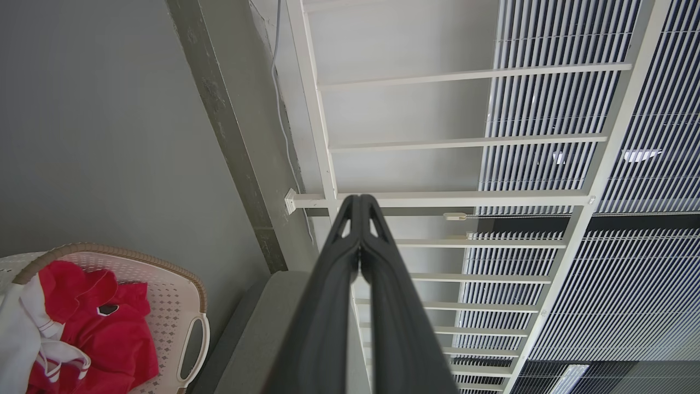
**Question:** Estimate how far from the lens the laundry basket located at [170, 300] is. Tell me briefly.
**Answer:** Roughly 18 in.

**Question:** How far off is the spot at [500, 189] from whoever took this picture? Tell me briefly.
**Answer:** Somewhere near 34 in.

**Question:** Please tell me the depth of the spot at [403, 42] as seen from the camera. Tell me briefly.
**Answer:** 34 in, roughly.

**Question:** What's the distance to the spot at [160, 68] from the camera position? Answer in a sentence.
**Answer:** I'd say 21 in.

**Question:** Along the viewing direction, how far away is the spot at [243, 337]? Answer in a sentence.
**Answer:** It's 24 in away.

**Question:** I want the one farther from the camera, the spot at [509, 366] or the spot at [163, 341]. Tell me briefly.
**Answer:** Farther: the spot at [509, 366]

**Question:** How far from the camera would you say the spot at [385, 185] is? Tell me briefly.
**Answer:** About 45 in.

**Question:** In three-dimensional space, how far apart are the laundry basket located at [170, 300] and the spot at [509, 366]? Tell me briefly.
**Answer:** Roughly 61 in.

